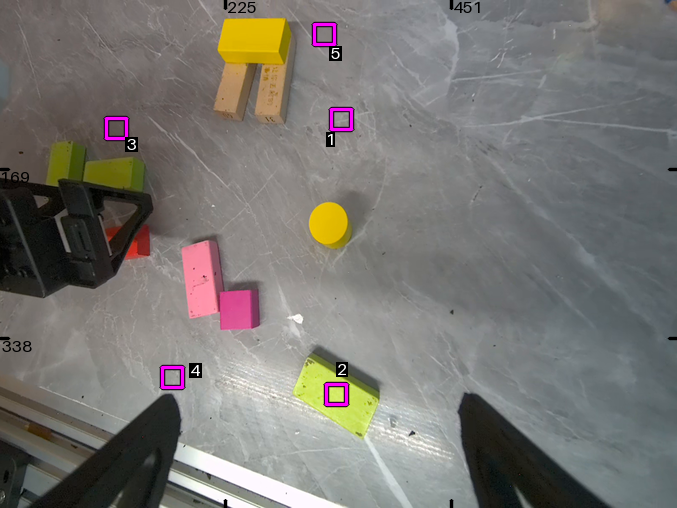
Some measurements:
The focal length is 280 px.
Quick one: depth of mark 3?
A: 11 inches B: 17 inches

A

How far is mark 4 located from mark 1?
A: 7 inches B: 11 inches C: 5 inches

B

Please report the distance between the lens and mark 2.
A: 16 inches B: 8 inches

B

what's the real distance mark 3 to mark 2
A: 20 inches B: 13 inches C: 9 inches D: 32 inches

B

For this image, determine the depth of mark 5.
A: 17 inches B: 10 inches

B

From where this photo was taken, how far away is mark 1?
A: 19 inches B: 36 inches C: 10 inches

C

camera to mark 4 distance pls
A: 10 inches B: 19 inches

A

